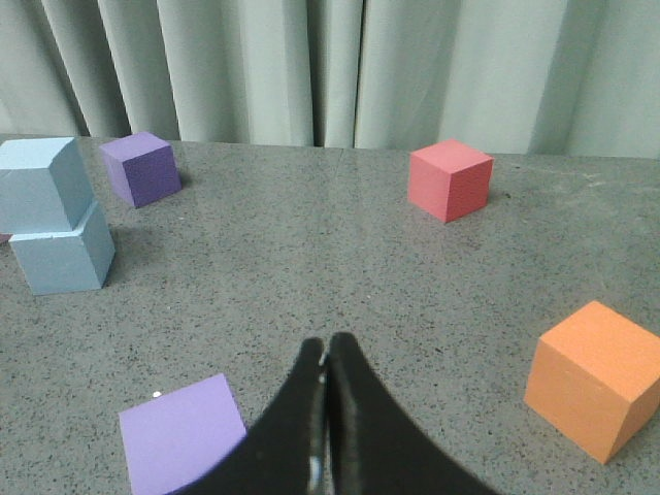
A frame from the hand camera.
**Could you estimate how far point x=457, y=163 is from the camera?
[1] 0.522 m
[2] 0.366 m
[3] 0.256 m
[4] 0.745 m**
[1]

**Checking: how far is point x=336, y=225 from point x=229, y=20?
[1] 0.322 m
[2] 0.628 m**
[1]

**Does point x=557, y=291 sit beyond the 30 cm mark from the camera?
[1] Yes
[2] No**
[1]

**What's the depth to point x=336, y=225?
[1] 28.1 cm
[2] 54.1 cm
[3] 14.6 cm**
[2]

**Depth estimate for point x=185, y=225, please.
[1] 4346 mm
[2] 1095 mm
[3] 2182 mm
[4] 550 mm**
[4]

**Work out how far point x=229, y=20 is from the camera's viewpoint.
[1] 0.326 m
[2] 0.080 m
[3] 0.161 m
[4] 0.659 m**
[4]

